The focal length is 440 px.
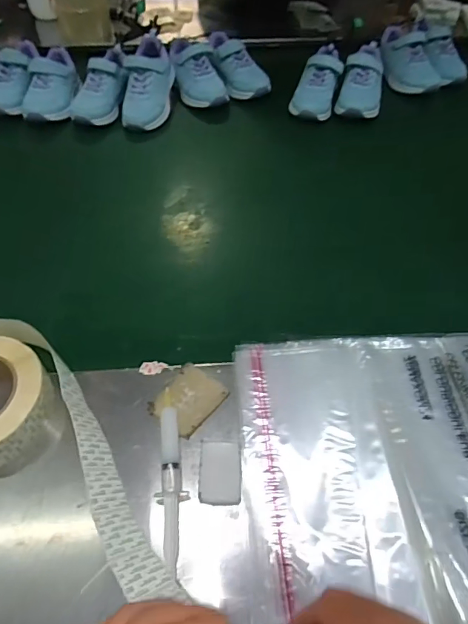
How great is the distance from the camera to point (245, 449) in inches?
16.37

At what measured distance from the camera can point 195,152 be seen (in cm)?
84.2

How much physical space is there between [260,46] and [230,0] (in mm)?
291

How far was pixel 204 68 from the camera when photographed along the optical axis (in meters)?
0.81

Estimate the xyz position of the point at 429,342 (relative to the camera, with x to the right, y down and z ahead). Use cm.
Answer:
(21.7, 3.4, 49.0)

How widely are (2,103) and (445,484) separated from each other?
0.85 m

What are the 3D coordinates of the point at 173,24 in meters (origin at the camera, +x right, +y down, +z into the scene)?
(-0.131, -0.623, 0.959)

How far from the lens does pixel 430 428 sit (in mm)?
428

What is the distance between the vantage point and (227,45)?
81.7 centimetres

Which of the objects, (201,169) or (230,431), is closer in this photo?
(230,431)

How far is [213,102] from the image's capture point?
2.580 feet

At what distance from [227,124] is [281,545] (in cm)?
71.5

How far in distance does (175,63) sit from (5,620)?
0.84 meters

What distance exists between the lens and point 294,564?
36.0 cm

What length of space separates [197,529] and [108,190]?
62.1cm

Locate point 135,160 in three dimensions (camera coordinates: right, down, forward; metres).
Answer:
(-0.179, -0.275, 0.803)

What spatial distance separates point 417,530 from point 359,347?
0.18 m

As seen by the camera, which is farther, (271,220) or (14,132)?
(271,220)

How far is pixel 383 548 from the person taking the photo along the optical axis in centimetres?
36.5

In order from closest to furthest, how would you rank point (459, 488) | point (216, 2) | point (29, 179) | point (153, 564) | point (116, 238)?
1. point (153, 564)
2. point (459, 488)
3. point (29, 179)
4. point (116, 238)
5. point (216, 2)

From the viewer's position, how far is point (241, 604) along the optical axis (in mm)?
345

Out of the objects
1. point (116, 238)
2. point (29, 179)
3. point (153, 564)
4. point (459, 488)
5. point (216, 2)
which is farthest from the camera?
point (216, 2)

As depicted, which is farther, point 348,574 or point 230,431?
point 230,431
